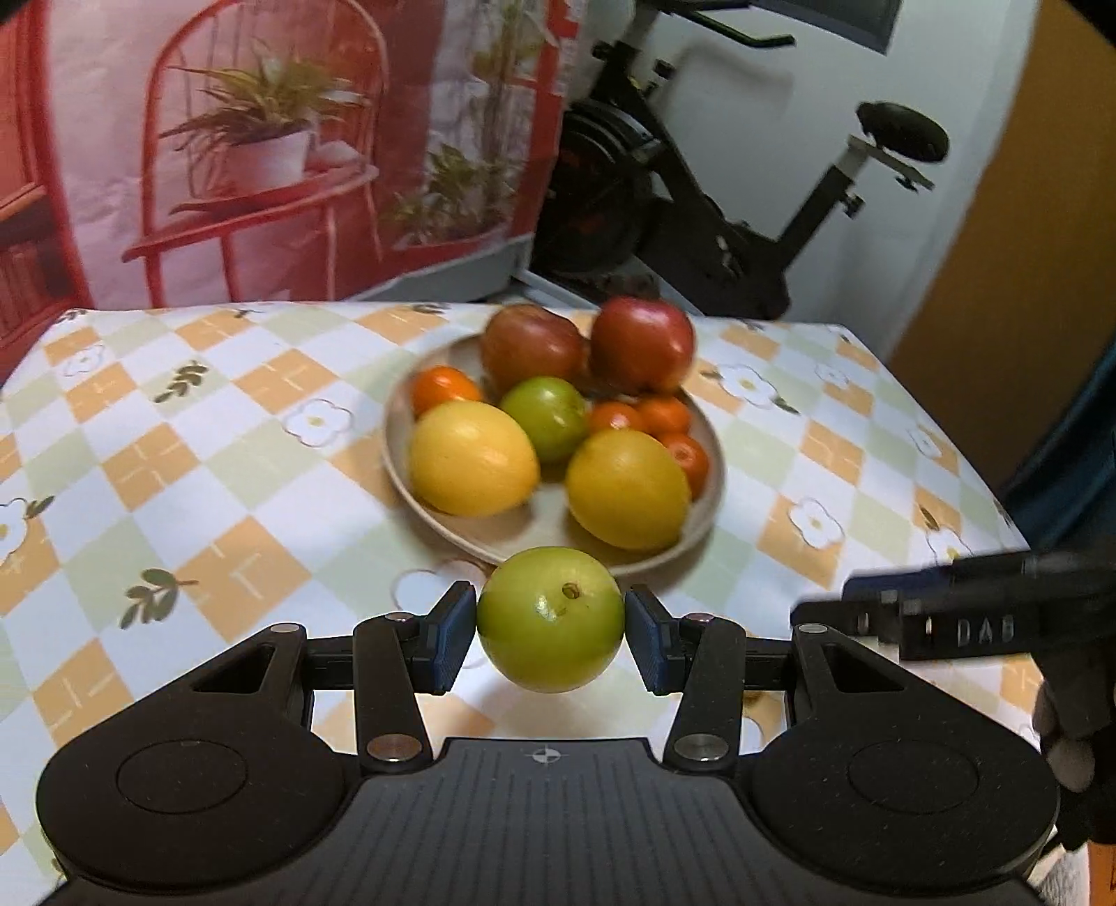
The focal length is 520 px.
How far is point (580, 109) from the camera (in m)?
1.051
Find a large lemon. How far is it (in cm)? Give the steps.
Location: (474, 463)
Opposite edges: (409, 458), (536, 458)
Span in pixels = 536 - 409 = 127 px
Real span ≈ 6.0 cm
Distance = focal length × real span / span in pixels = 520 × 6.0 / 127 = 24.6 cm
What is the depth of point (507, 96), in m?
0.863
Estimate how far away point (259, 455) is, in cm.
26.9
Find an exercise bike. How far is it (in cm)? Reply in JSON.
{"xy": [602, 215], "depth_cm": 119.3}
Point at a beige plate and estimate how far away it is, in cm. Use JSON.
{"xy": [540, 523], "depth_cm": 26.8}
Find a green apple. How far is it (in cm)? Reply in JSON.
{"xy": [548, 608], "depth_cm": 13.9}
